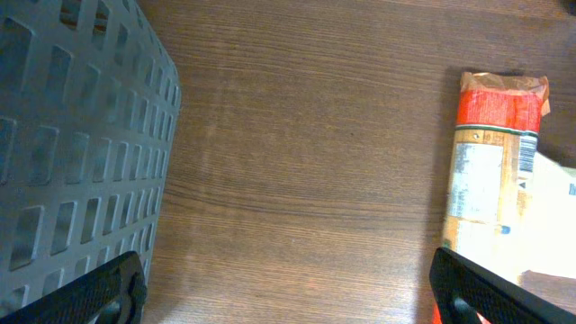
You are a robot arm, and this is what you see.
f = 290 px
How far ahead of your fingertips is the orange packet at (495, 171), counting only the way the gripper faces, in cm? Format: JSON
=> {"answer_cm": 20.1}
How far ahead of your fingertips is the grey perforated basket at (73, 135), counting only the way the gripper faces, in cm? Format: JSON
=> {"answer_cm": 8.6}
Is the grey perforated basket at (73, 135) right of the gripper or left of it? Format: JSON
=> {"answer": "left"}
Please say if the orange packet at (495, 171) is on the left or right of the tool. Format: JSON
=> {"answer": "right"}
